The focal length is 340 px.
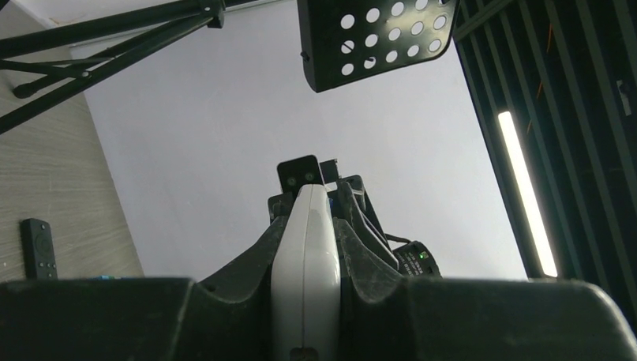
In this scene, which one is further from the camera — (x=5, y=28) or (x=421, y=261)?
(x=5, y=28)

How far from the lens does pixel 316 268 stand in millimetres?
79

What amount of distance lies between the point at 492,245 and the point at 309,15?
30.98 inches

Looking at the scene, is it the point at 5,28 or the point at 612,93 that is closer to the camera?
the point at 5,28

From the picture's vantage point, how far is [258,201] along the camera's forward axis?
31.87 inches

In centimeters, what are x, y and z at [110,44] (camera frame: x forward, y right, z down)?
(74.7, -46.2, -30.2)

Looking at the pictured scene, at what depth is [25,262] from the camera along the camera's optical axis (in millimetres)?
389

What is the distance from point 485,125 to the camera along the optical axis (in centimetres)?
259.5

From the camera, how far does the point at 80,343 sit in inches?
1.18

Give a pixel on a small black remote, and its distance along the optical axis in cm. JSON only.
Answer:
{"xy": [38, 249], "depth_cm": 40.0}

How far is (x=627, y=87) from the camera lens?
5.488ft

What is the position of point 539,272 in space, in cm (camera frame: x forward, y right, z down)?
(242.2, 157.4, 65.8)

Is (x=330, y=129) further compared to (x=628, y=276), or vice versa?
(x=628, y=276)

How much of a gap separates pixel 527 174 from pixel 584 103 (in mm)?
585

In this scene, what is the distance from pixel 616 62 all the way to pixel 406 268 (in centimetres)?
205.9

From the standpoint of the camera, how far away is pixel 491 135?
2569mm

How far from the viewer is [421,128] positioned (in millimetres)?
911

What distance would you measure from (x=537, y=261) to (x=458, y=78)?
2.078 m
